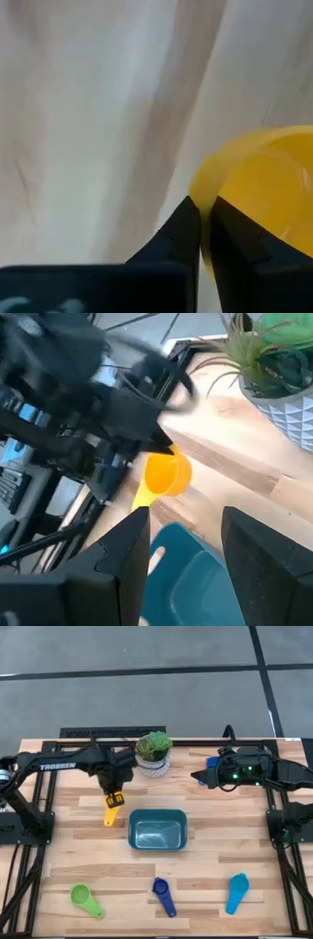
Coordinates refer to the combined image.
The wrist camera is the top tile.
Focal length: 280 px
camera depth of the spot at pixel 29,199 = 22 cm
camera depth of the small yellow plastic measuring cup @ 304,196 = 13 cm
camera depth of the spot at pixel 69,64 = 19 cm
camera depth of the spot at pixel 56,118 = 20 cm
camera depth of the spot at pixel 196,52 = 18 cm
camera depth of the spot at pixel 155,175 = 21 cm
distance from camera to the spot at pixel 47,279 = 4 cm
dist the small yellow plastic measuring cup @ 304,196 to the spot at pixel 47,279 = 13 cm
